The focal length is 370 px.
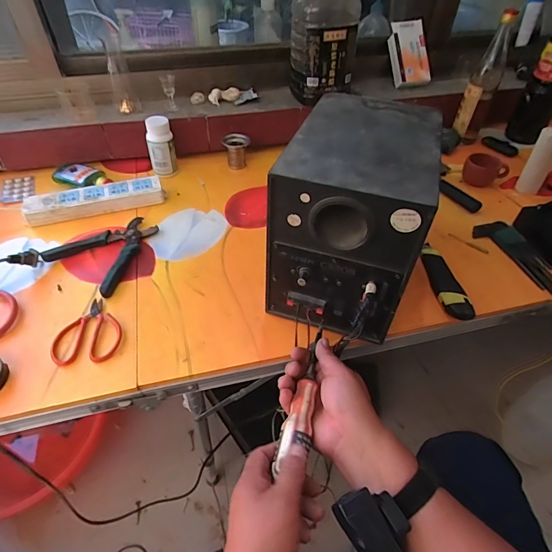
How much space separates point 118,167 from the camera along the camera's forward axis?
2.627 feet

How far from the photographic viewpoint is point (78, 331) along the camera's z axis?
0.49 m

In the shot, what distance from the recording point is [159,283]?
0.56 metres

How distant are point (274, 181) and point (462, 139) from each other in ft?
2.31

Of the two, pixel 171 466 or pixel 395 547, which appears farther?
pixel 171 466

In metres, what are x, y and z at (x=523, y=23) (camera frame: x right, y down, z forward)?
(0.618, -0.630, 0.932)

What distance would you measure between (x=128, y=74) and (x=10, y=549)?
38.68 inches

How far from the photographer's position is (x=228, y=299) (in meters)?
0.54

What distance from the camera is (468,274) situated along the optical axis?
61.7cm

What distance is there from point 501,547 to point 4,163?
94.8 cm

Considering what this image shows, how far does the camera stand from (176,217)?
0.67 metres

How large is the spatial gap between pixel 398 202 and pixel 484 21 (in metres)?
1.00

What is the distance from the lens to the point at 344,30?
0.70 meters

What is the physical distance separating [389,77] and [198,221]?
58.2 centimetres

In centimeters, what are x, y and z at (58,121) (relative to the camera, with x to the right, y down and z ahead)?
(-42.0, -29.8, 72.1)

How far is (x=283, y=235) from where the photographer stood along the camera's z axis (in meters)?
0.42

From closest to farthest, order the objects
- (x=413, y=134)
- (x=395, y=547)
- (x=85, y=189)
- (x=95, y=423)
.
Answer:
(x=395, y=547), (x=413, y=134), (x=85, y=189), (x=95, y=423)

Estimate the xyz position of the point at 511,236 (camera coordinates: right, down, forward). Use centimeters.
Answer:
(38.5, -6.4, 61.1)

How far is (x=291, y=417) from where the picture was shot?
40.4 centimetres

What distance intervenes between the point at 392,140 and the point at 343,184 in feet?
0.38

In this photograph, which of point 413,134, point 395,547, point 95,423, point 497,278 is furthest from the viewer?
point 95,423

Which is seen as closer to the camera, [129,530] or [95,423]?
[129,530]

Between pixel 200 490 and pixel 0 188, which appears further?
pixel 200 490
